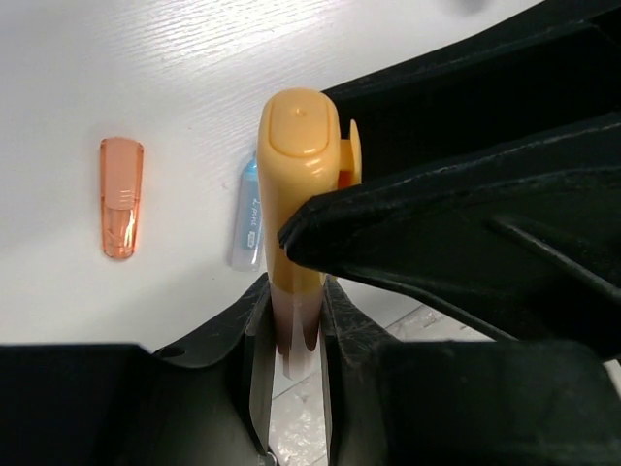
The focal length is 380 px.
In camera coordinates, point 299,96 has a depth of 6.8 cm.
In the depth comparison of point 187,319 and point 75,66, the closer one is point 75,66.
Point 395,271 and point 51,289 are 27.4 cm apart.
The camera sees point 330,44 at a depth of 30.3 cm.
